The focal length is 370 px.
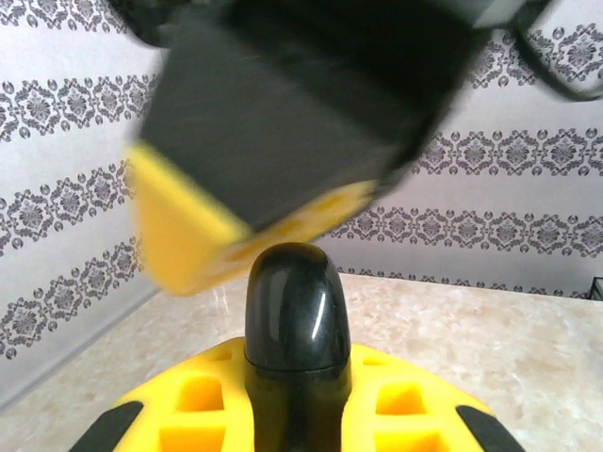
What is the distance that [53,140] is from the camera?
0.520 metres

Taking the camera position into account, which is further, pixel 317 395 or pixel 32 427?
pixel 32 427

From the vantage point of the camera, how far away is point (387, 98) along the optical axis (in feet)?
0.263

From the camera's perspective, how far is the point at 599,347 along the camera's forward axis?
0.452 meters

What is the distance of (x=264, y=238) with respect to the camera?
85 mm

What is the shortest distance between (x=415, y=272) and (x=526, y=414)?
1.123 ft

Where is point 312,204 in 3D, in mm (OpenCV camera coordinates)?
(4, -5, 79)

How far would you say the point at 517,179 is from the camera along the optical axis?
57.5 centimetres

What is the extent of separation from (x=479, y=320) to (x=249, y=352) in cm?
53.6

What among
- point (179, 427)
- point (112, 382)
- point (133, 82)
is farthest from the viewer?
point (133, 82)

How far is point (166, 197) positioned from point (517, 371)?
0.488 metres

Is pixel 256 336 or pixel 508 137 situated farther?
pixel 508 137

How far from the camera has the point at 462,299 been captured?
570mm

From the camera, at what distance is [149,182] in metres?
0.082

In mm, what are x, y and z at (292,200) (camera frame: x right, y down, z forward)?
(-1, -6, 76)

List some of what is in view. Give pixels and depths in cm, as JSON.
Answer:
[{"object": "glossy black case", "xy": [297, 311], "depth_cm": 6.9}]

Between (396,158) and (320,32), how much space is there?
0.034m

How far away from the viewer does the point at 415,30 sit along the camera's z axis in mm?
67
